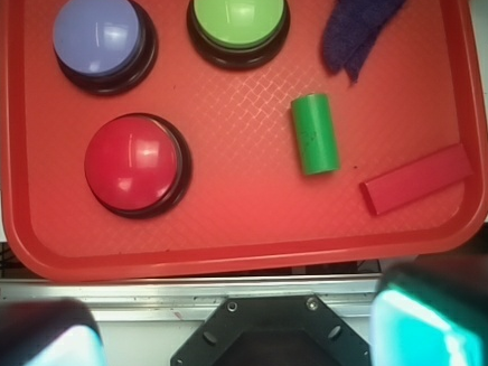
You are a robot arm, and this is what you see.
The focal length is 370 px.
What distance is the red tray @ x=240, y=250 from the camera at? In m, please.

0.302

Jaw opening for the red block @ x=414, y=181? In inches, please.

1.2

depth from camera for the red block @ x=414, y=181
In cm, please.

30.3

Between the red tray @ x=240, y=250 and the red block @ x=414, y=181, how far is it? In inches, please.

6.1

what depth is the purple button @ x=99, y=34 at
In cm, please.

28.0

